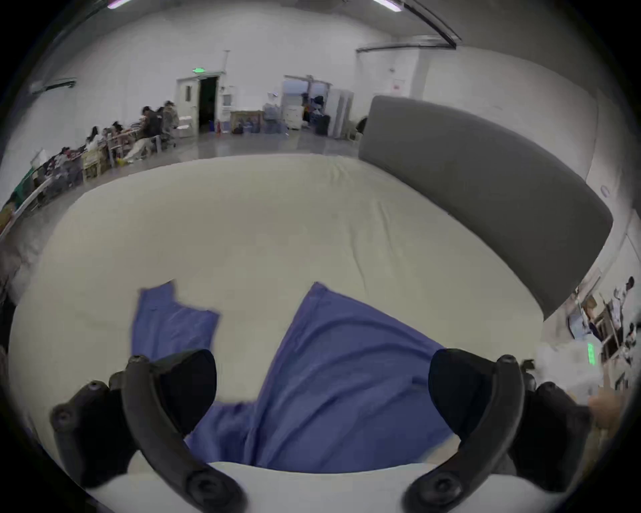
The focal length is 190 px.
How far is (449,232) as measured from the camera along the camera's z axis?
62.0 cm

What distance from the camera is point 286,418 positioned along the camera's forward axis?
17.2 centimetres

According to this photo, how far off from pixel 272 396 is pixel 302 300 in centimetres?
15.6

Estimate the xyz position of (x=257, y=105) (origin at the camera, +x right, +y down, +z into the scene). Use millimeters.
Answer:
(-2056, -4914, 4649)

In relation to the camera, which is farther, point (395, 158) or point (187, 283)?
point (395, 158)

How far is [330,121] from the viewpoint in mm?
5415

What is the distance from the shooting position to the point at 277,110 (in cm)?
487.6

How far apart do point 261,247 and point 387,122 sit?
1.105 m

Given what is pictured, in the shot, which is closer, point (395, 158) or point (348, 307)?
point (348, 307)

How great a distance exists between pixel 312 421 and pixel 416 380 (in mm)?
162

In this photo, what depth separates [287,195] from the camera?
0.605 meters

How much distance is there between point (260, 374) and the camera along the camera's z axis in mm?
213

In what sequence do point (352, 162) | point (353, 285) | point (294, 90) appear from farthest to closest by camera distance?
point (294, 90)
point (352, 162)
point (353, 285)

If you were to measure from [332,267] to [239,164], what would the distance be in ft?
2.547

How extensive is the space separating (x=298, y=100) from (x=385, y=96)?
6599mm

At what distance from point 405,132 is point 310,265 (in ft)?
3.219

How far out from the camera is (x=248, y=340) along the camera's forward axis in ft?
0.810

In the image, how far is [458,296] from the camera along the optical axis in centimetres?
37.7

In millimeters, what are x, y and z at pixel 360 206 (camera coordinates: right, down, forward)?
(136, -175, 630)

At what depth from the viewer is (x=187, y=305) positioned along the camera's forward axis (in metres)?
0.260

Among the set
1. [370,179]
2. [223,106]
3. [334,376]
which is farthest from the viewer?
[223,106]

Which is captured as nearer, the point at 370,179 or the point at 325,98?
the point at 370,179

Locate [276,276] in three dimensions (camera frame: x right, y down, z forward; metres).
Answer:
(-0.082, 0.035, 0.347)
